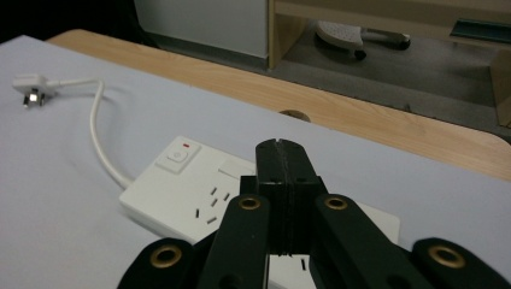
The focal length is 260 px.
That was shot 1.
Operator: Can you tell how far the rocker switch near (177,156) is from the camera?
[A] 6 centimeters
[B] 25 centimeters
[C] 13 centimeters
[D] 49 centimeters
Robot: [B]
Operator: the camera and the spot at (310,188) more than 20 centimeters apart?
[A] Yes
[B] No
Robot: [B]
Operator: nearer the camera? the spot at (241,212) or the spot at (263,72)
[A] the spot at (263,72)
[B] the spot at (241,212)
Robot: [B]
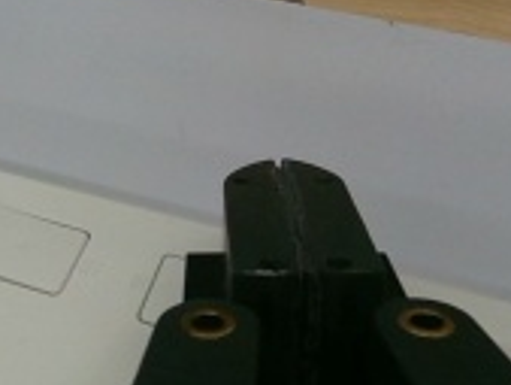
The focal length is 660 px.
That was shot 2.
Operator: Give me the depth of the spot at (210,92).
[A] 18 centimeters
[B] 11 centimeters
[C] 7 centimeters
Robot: [A]
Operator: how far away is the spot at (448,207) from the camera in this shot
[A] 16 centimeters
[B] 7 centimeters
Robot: [A]
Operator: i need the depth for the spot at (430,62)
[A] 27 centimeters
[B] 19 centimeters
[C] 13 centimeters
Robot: [B]
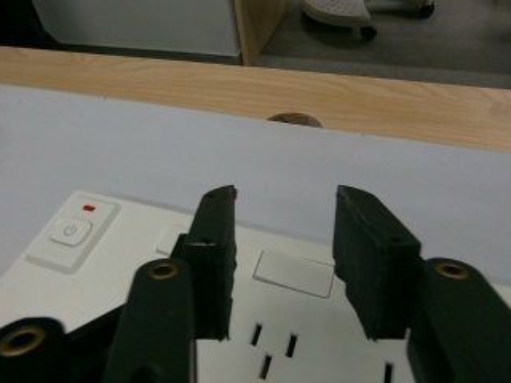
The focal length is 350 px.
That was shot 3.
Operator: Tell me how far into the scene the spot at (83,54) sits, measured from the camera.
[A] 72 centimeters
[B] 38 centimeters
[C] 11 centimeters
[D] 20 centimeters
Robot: [B]
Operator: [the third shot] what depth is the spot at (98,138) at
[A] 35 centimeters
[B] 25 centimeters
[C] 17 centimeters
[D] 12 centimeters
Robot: [B]
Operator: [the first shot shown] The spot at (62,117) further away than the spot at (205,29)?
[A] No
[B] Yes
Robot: [A]
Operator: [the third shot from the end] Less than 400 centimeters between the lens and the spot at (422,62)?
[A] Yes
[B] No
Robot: [A]
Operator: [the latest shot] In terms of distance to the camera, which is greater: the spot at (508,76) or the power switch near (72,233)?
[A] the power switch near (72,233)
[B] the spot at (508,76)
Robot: [B]
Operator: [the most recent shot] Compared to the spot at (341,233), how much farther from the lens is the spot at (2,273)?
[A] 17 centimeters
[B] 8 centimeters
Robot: [B]
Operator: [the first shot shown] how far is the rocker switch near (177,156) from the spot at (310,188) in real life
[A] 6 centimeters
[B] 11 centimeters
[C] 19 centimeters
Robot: [C]
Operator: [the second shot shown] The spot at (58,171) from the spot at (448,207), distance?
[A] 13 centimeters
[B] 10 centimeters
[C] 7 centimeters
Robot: [B]
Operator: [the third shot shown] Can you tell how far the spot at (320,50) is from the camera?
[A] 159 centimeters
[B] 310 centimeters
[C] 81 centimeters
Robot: [A]
